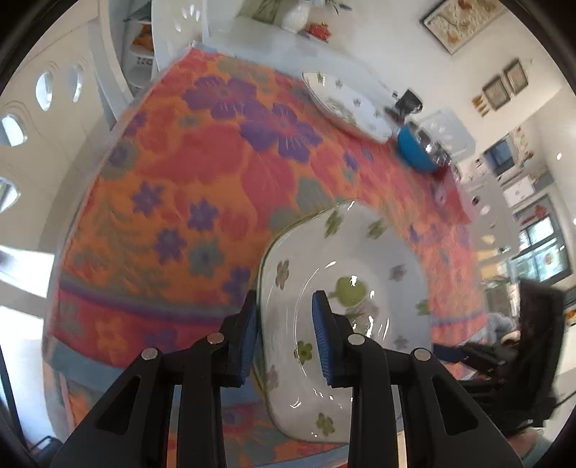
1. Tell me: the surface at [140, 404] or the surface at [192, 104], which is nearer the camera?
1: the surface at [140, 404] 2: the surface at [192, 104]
1
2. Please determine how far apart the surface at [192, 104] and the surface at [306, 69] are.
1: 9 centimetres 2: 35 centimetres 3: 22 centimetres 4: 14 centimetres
2
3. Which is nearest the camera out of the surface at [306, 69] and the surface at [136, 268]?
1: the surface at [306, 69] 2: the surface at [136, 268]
2
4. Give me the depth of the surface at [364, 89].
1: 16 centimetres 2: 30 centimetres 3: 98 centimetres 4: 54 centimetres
4
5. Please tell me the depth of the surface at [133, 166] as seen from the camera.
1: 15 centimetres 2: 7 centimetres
1
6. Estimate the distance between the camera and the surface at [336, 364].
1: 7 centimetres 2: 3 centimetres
1
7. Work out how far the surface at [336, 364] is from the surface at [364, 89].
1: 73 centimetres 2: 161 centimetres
1
